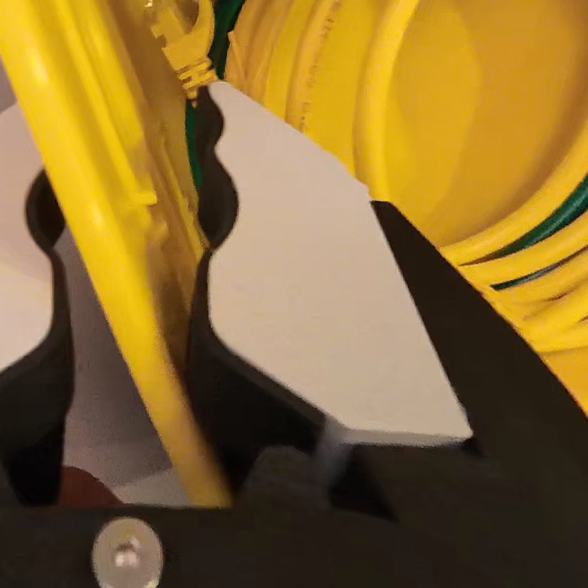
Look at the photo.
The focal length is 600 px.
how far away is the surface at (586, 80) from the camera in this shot Maybe 18.7 centimetres.
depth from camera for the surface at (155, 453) Roughly 20.6 centimetres.
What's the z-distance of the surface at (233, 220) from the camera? It's 9.2 centimetres away.
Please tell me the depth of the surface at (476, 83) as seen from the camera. Somewhere near 18.0 centimetres.
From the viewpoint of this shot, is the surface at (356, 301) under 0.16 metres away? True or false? True.
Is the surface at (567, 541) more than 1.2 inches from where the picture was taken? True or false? True.
